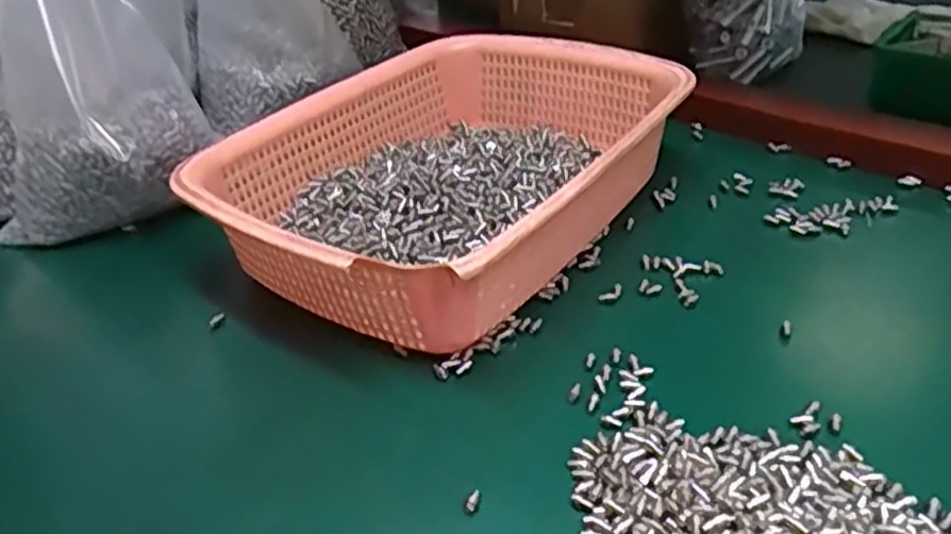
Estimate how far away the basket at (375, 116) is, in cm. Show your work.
Endpoints: (259, 284), (688, 69)
True size ≈ 29.8 cm
Size in pixels = √((688 − 259)² + (284 − 69)²) = 480 px
Focal length ≈ 790 px
Depth = focal length × true size ÷ size in pixels = 790 × 29.8 ÷ 480 = 49.0 cm
